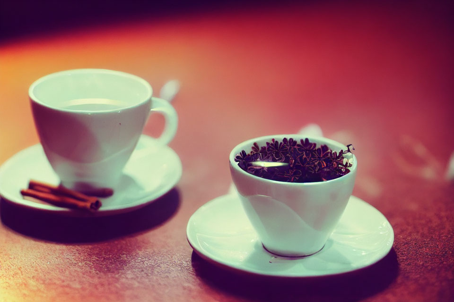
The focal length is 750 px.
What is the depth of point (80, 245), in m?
0.532
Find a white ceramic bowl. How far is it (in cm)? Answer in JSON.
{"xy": [292, 203], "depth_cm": 47.7}
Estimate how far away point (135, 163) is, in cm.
63.5
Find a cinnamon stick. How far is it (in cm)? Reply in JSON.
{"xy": [69, 191], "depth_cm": 56.3}
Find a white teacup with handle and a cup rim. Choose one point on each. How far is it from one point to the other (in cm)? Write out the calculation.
White teacup with handle: at (94, 122), depth ≈ 53.8 cm
Cup rim: at (287, 136), depth ≈ 53.7 cm
Offset in the image plane ≈ 13.9 cm
Depth offset = 53.8 − 53.7 = 0.1 cm
Distance = √(offset in the image plane² + depth offset²) = √(13.9² + 0.1²) = 13.9 cm
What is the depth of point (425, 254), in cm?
52.5
